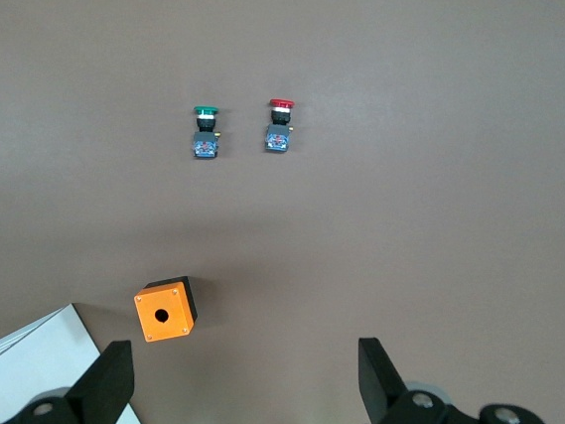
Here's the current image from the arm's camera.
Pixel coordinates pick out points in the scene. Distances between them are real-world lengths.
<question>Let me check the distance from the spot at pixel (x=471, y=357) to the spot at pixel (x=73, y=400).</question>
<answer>28.0 inches</answer>
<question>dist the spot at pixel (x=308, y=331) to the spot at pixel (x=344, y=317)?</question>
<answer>2.6 inches</answer>
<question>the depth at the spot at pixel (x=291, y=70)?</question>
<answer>23.6 inches</answer>
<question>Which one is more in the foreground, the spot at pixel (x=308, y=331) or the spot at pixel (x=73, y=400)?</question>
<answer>The spot at pixel (x=73, y=400)</answer>
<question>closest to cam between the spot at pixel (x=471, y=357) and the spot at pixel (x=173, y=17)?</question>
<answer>The spot at pixel (x=173, y=17)</answer>
